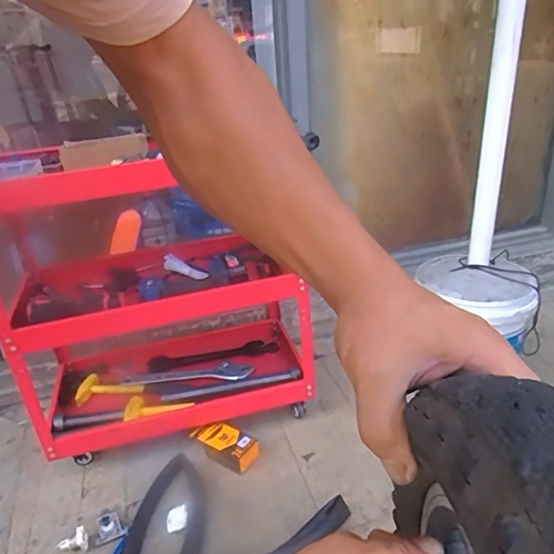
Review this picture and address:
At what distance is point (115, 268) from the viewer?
4.228 ft

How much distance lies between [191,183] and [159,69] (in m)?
0.071

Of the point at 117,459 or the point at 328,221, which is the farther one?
the point at 117,459

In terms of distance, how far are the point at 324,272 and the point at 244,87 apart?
0.125m

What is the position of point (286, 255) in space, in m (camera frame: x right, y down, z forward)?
(0.005, -0.013, 0.297)

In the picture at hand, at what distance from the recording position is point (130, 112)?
97.70 inches

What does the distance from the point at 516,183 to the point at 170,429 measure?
1.486 m

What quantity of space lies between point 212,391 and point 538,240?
1278 mm

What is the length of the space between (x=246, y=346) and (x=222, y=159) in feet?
3.903

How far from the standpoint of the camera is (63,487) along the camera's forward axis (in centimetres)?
111.8

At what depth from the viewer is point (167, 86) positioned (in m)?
0.307

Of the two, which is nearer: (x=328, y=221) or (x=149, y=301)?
(x=328, y=221)

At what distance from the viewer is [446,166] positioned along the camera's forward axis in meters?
1.684

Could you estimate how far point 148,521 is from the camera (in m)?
1.020

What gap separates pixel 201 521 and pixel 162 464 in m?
0.192

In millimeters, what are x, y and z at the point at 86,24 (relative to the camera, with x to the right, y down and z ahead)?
(-109, -144, 283)

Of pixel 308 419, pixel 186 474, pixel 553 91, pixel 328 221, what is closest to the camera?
pixel 328 221

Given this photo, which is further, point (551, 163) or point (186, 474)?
point (551, 163)

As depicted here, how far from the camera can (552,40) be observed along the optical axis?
1.605m

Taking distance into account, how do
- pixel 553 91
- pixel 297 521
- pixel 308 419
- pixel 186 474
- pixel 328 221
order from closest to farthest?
pixel 328 221, pixel 297 521, pixel 186 474, pixel 308 419, pixel 553 91

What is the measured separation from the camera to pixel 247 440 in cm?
114.7

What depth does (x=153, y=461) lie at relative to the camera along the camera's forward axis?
1167mm

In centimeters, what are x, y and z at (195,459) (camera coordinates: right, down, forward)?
(-19.1, 42.5, 115.5)
